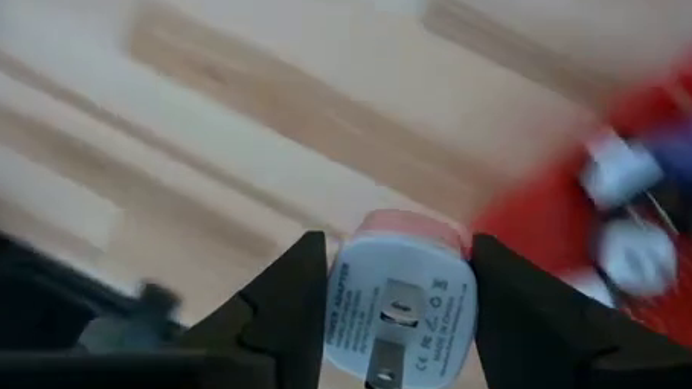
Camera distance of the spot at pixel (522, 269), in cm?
8.7 centimeters

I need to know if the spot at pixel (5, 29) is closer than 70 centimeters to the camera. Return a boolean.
true

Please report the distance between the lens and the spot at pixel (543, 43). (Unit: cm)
26.5 centimeters

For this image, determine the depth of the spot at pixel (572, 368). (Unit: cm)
6.2 centimeters

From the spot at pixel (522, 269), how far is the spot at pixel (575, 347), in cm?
2.6 centimeters

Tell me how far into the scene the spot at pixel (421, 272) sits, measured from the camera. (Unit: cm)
9.2 centimeters

